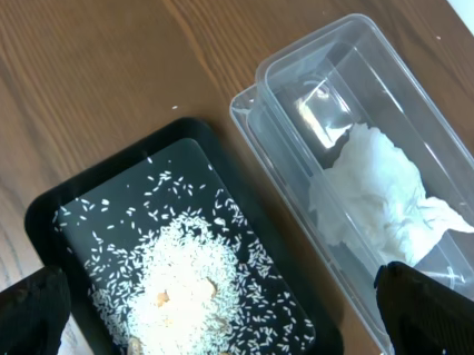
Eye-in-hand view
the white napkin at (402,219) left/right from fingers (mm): 185 right
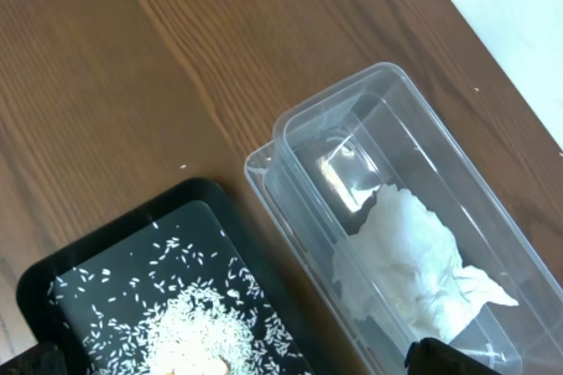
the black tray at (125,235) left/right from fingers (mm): 100 left
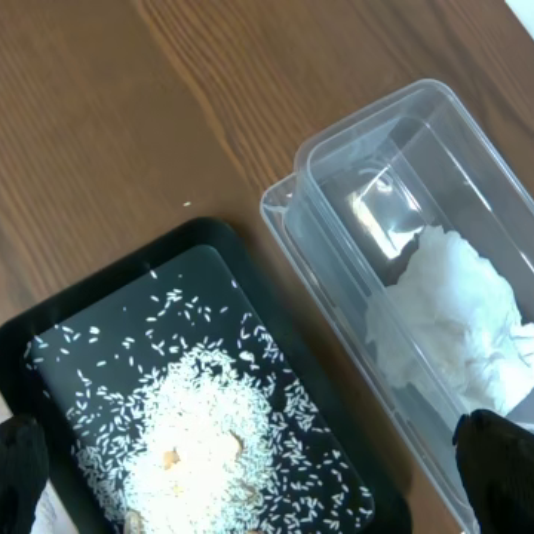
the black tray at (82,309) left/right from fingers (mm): 125 left
